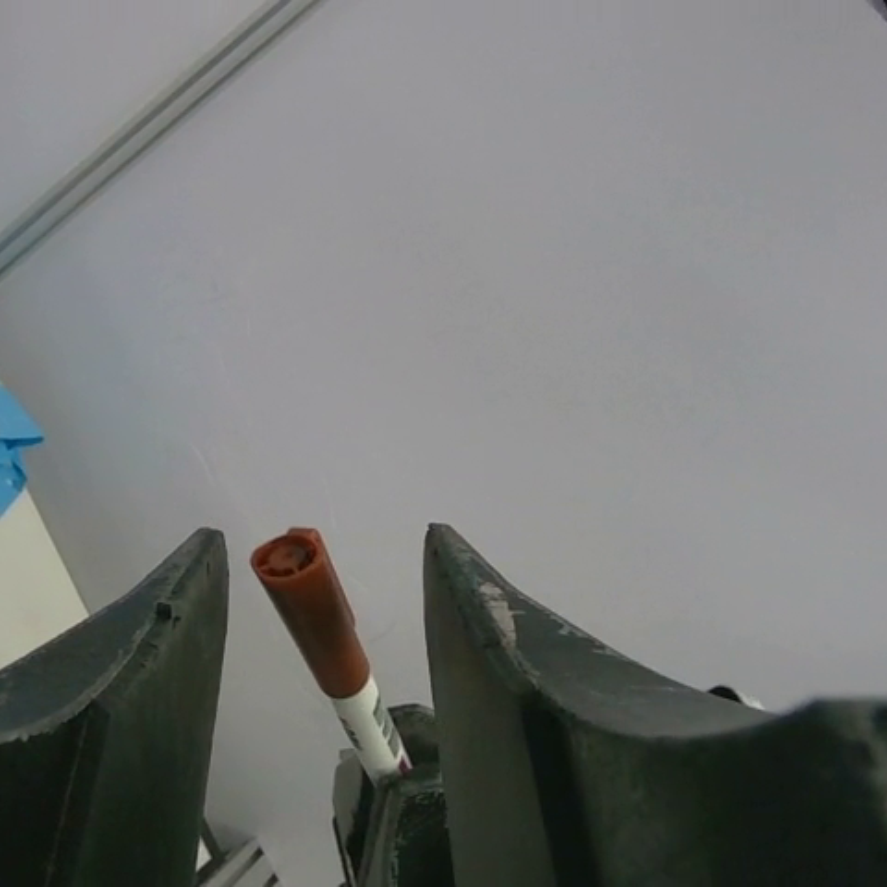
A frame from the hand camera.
Q1. Which way, and how far, should the hand shift sideways to be centered on the marker? Use centimeters.
A1. 0.5 left

